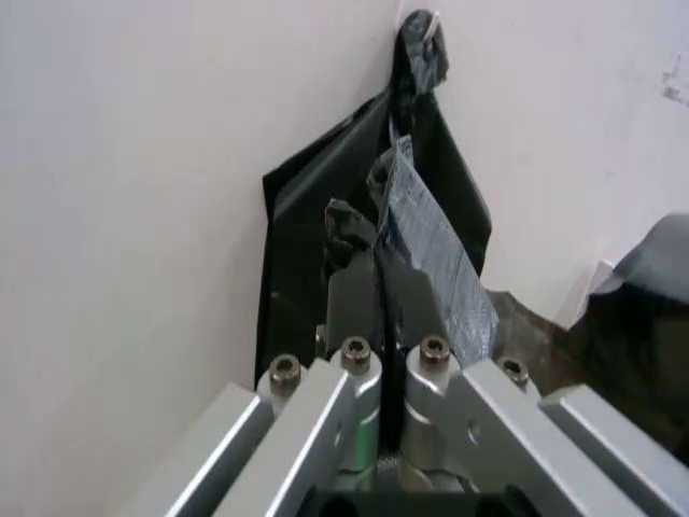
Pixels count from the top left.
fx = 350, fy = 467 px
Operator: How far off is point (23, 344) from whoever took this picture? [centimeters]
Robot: It's 34.7 centimeters away.
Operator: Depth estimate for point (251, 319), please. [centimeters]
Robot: Point (251, 319) sits about 43.7 centimeters away.
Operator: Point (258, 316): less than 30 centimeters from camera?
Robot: No
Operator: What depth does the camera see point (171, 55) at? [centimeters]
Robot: Somewhere near 32.0 centimeters.
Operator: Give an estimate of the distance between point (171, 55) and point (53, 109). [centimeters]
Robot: The distance is about 10.5 centimeters.
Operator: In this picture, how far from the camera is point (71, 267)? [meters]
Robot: I'd say 0.342 meters.
